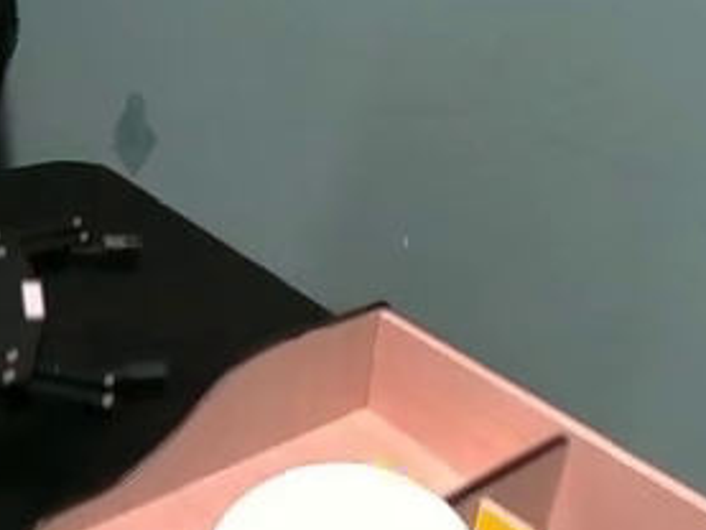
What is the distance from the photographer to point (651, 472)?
1.224 ft

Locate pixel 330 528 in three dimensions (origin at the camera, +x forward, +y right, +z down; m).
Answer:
(0.128, -0.003, 0.034)

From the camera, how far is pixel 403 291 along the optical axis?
689mm

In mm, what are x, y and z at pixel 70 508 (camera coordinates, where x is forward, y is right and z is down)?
(375, -109, 94)

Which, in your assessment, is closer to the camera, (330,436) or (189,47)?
(330,436)

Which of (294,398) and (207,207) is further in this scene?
(207,207)

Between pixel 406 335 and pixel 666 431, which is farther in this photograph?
pixel 666 431

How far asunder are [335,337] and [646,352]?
20.1 centimetres

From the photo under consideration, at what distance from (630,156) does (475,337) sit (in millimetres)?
167

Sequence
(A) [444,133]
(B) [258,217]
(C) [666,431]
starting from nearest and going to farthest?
(C) [666,431] → (A) [444,133] → (B) [258,217]

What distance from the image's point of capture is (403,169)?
66.1cm

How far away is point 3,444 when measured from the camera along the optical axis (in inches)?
21.82

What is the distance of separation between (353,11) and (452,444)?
32.7 centimetres

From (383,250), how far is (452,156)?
97 mm

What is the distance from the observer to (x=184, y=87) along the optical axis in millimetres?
821

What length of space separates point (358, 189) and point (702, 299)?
0.256m

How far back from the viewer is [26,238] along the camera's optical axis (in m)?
0.462

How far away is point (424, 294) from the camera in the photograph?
0.675m

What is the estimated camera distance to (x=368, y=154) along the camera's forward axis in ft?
2.238

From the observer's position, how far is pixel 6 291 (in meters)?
0.432

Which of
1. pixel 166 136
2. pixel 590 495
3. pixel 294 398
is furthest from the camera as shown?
pixel 166 136

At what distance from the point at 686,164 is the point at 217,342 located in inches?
12.81

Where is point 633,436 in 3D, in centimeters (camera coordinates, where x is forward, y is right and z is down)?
(57.7, 15.8, 9.8)
